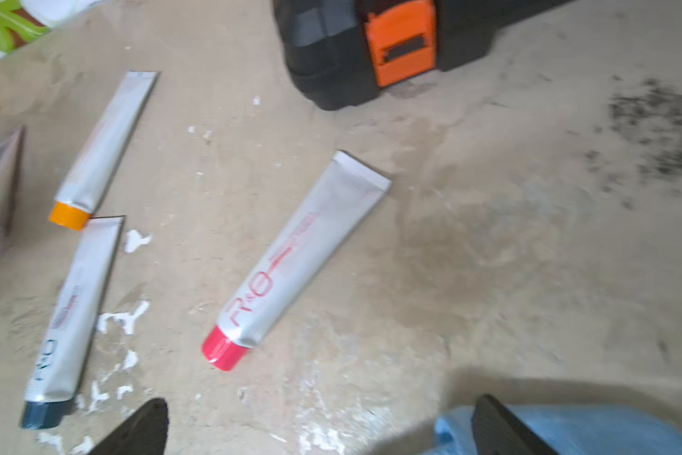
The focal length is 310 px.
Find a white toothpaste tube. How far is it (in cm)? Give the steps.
Position in the image: (349, 188)
Edges: (218, 367), (366, 166)
Size in the image = √((366 - 218)² + (367 - 166)²) = 250 px
Physical size ≈ 16.3 cm
Depth = focal length × physical size / size in the image = 310 × 16.3 / 250 = 20.2 cm
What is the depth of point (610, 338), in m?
0.16
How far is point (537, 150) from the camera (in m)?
0.19
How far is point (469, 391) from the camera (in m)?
0.17
